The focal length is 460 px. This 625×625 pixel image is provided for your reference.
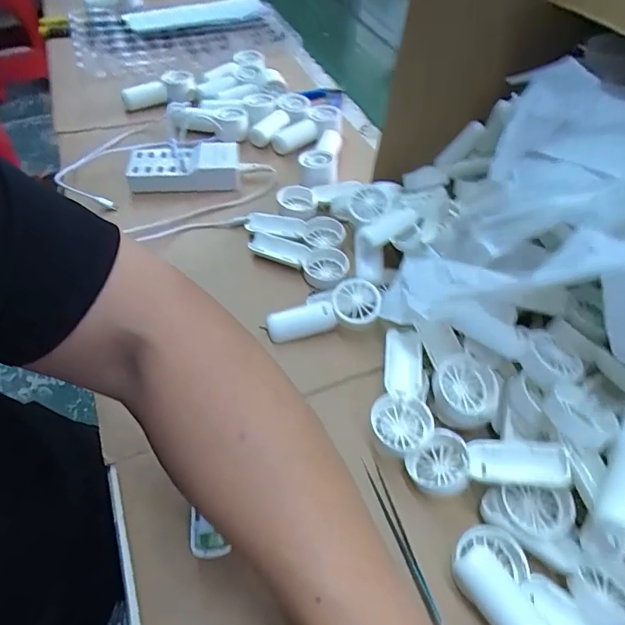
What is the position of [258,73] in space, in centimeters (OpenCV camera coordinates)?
(-8.4, -37.1, 71.0)

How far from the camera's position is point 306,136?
67.0 centimetres

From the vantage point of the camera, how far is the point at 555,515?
330mm

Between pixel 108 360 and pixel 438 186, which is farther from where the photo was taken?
pixel 438 186

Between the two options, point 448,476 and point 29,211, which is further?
point 448,476

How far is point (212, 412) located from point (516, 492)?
0.242 m

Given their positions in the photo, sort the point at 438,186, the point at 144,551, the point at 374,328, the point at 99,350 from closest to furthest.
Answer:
the point at 99,350
the point at 144,551
the point at 374,328
the point at 438,186

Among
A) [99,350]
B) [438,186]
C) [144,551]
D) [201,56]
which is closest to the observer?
[99,350]

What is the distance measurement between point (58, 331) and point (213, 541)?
0.174 metres

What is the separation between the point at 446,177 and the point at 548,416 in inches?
10.78

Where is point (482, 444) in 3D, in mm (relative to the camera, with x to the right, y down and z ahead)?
(126, 99, 342)

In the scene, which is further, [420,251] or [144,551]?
[420,251]

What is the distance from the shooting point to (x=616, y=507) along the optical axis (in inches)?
10.90

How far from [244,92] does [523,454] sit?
0.623 m

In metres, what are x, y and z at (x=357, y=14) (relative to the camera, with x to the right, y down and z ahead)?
(0.103, -0.681, 1.047)

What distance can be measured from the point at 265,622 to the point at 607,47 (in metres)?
0.550

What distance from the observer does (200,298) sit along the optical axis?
0.261 metres

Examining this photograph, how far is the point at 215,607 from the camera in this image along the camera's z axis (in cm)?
31.9

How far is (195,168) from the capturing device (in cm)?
56.2

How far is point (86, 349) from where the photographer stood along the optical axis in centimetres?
23.4

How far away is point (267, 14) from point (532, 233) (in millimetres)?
863

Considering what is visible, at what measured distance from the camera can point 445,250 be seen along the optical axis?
1.384ft

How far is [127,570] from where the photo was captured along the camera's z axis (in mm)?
318
